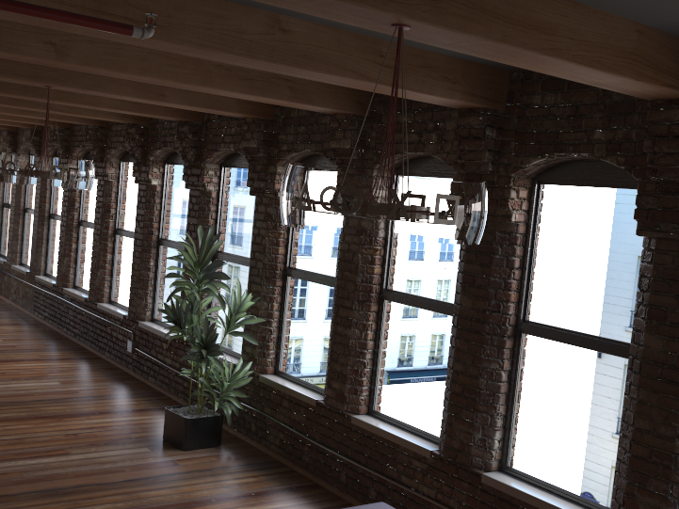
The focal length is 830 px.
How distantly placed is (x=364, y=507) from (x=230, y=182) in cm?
479

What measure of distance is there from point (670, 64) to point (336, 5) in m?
1.97

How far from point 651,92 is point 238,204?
17.5 ft

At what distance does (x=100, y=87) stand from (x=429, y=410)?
3.75 m

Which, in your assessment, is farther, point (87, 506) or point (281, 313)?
point (281, 313)

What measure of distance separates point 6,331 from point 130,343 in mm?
3079

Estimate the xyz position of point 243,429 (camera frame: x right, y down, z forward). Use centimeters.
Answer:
(-95, 172, 821)

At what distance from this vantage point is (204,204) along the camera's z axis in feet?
30.0

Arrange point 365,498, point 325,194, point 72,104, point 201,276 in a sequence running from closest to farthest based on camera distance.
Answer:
point 325,194
point 365,498
point 201,276
point 72,104

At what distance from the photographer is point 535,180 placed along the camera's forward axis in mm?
5582

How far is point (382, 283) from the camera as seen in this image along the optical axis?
22.4 ft

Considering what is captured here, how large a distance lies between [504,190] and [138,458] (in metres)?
4.03

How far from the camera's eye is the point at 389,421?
21.9 feet

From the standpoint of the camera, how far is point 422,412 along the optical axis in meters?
6.40

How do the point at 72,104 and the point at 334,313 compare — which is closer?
the point at 334,313

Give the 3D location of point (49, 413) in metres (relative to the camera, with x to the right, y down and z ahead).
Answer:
(-2.94, 1.61, 8.41)

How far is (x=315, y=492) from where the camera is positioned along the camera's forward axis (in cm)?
691

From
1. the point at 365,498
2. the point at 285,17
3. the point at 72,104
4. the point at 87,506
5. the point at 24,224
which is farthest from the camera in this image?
the point at 24,224

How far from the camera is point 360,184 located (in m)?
2.89

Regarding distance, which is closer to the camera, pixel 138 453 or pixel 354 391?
pixel 354 391

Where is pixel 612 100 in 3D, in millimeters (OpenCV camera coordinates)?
(1597, -903, 4898)

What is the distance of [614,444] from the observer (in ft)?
16.5

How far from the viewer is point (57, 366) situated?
34.4 feet
